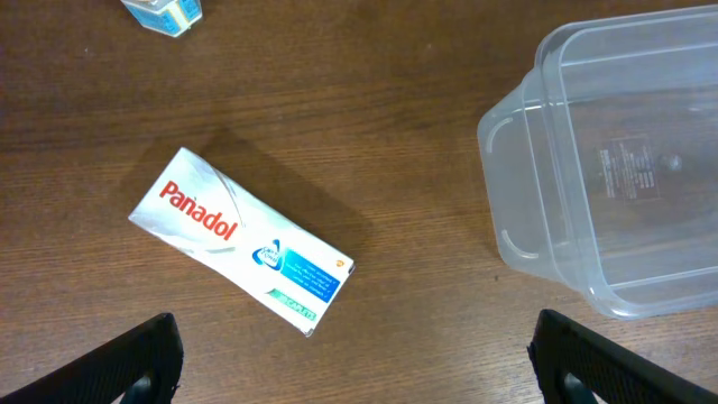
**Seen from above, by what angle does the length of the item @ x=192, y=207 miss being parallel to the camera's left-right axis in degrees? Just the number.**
34

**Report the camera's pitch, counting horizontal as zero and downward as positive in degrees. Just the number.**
82

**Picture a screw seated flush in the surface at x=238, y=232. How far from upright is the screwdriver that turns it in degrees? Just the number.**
1

